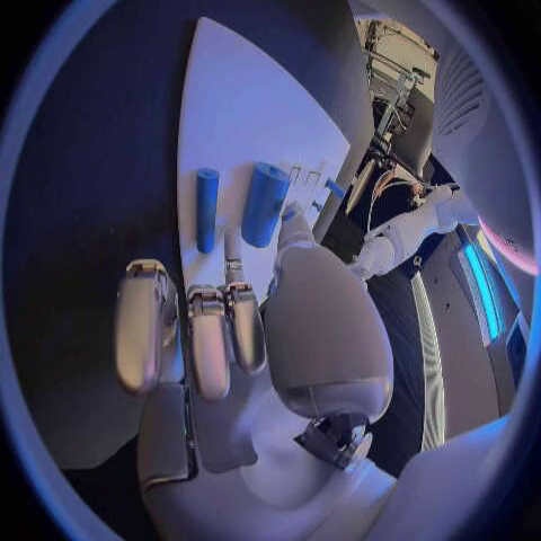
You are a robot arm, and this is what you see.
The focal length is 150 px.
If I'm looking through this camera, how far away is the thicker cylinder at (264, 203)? approx. 13 cm
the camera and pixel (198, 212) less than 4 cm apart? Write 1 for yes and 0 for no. 0
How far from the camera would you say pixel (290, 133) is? approx. 13 cm
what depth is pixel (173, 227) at approx. 10 cm
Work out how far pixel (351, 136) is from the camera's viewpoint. approx. 27 cm
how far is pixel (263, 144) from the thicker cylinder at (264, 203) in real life approx. 4 cm
